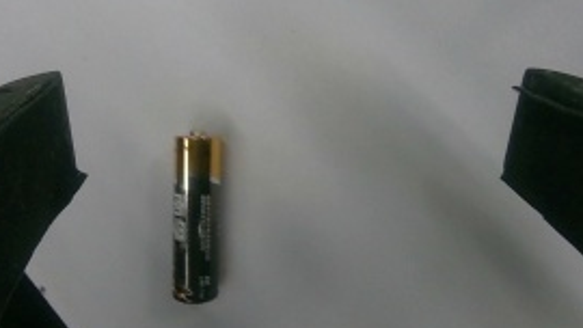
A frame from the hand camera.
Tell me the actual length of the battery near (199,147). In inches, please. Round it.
approx. 2 in

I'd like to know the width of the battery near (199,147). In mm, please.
approx. 13 mm

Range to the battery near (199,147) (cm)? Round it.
approx. 14 cm

